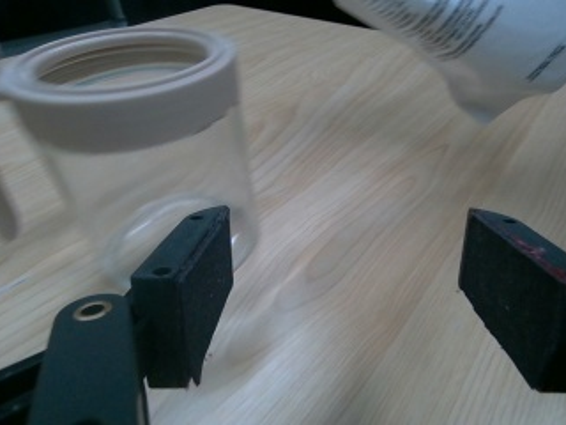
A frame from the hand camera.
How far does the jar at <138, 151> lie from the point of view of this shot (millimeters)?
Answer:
129 mm
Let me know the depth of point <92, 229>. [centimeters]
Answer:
16.1 cm
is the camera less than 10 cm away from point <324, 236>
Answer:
no
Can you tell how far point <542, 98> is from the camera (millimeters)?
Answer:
310 mm
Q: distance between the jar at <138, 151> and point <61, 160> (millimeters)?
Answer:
29 mm
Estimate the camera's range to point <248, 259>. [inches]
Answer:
7.5 in
